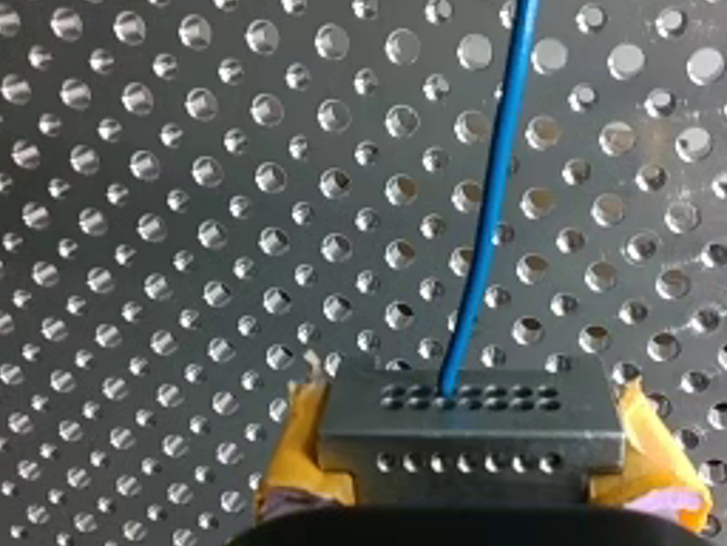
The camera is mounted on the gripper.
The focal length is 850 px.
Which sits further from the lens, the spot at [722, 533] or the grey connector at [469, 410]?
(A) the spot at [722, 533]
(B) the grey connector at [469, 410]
A
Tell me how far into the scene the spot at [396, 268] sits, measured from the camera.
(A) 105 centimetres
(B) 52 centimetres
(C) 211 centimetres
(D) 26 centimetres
D
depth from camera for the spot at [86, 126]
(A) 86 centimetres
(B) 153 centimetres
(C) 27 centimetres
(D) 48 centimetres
C
